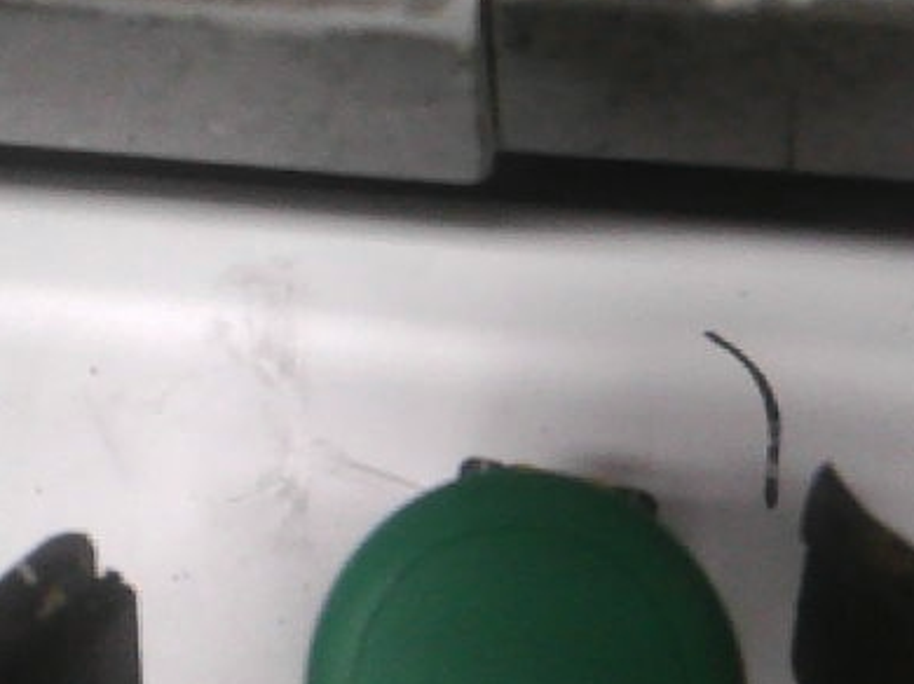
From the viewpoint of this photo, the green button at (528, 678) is 4 inches away.
